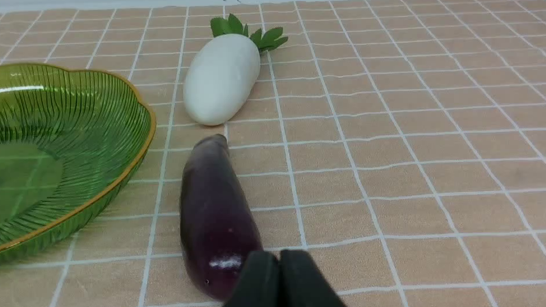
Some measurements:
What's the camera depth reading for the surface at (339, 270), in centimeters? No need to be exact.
31
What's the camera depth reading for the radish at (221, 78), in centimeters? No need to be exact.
44
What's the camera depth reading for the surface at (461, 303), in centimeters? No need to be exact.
29
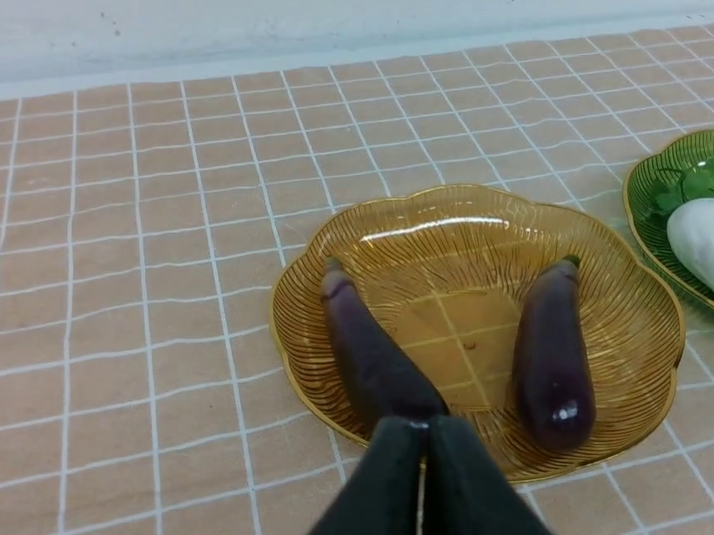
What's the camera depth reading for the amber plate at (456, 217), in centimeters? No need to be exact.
52
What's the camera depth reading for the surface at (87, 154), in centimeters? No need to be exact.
65
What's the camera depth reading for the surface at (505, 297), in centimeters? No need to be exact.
50
